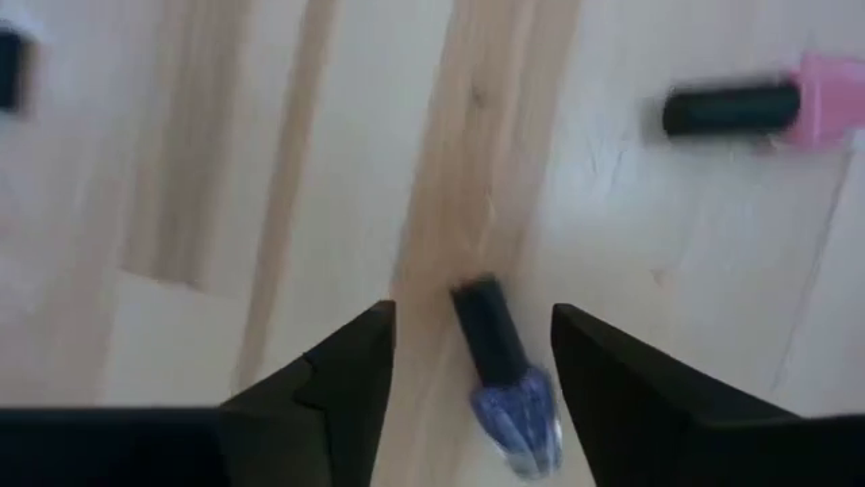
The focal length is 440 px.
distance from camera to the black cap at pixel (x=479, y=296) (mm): 129
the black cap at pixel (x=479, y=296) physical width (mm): 15
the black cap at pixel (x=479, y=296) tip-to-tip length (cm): 3.2
